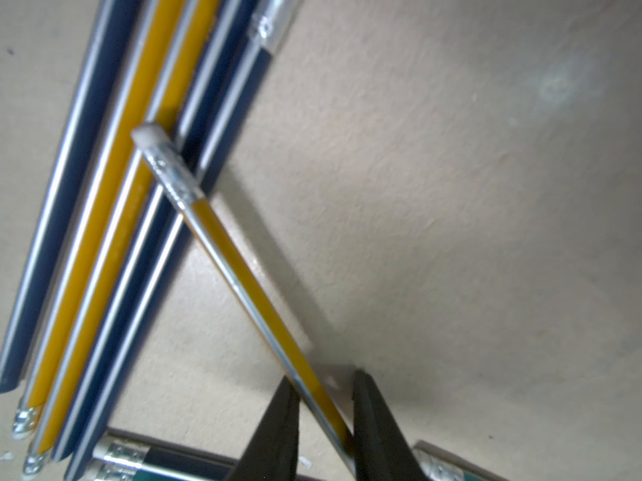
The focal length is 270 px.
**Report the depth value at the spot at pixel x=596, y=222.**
7.5 cm from the camera.

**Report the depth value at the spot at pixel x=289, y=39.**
6.7 cm from the camera.

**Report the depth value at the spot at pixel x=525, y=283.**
8.2 cm from the camera.

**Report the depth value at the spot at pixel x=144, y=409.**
10.9 cm from the camera.

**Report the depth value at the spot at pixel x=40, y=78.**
7.4 cm from the camera.

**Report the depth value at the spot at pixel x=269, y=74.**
7.0 cm from the camera.

